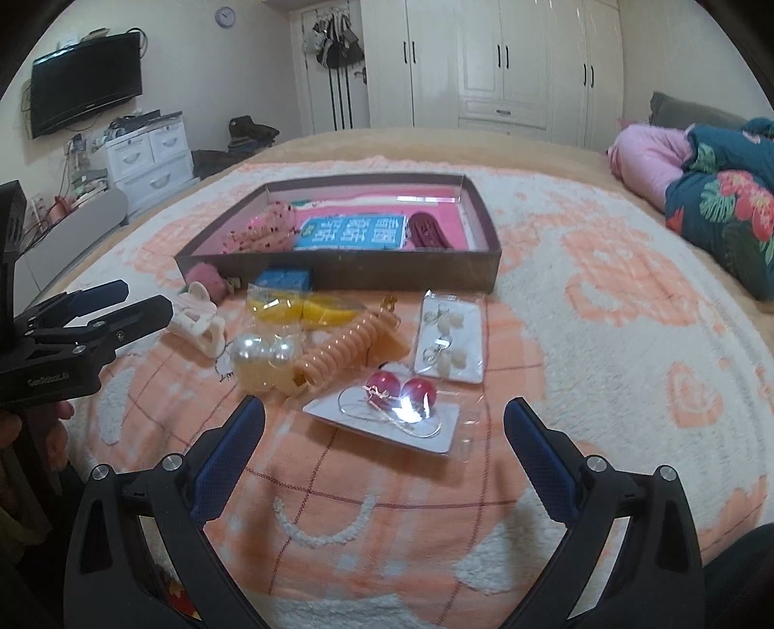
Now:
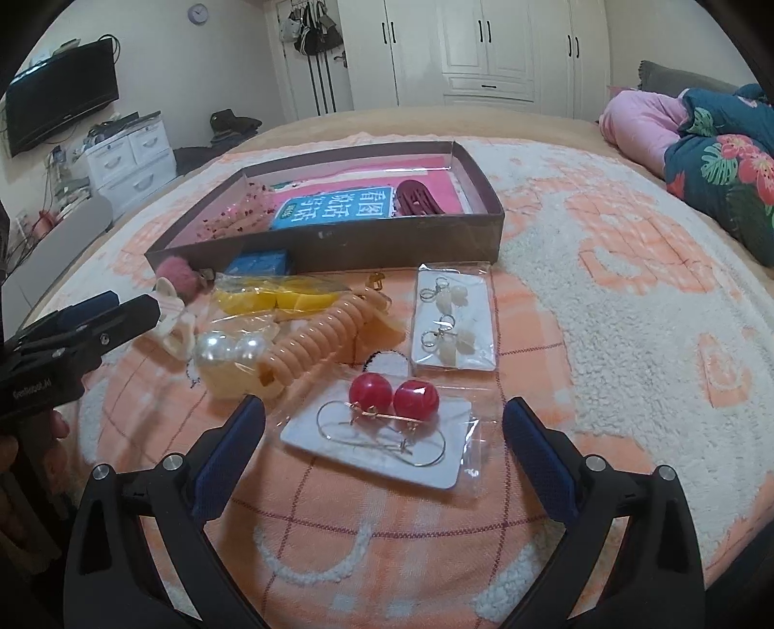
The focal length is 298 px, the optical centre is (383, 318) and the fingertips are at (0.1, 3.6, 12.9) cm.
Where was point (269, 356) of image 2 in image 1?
[304, 363]
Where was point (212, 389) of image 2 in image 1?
[243, 383]
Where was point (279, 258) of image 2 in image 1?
[304, 275]
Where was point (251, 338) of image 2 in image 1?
[283, 343]
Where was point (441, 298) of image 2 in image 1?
[442, 321]
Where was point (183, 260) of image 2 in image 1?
[212, 268]
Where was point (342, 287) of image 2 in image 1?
[359, 305]
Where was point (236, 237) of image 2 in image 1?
[264, 253]
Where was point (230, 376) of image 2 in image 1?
[262, 373]
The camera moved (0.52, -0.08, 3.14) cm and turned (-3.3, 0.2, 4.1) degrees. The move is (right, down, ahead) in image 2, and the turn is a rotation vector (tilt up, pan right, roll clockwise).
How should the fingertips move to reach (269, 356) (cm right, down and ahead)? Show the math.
Match in image 1: (304, 363)
Lens distortion: small
Without the rotation = (304, 363) rotated by (3.3, -0.2, -4.1) degrees = (306, 351)
Parallax in x = 306 - 269 = 37 px
Pixels from centre = 306 - 383 = -77 px
Depth = (focal length · move right - pixels from centre · move ahead) / parallax = (298 · 0.52 - (-77) · 3.14) / 37 = (154.96 - (-241.78)) / 37 = 396.74 / 37 = 10.7 cm
Right of the camera ≈ -4.3 cm
Down from the camera ≈ 1.5 cm
Offset = (right, down, depth) - fingertips = (-4.3, 1.5, 10.7) - (0.1, 3.6, 12.9) = (-4.4, -2.1, -2.2) cm
Would closing now pinch that exact spot? no
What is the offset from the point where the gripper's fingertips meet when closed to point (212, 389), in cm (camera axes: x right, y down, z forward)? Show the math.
Match in image 1: (243, 383)
Lens distortion: too large to triangulate
Depth by eye ≈ 12.3 cm
Right of the camera ≈ -8.2 cm
Down from the camera ≈ 3.4 cm
Offset = (right, down, depth) - fingertips = (-8.2, 3.4, 12.3) - (0.1, 3.6, 12.9) = (-8.3, -0.2, -0.6) cm
Would closing now pinch that exact spot? no
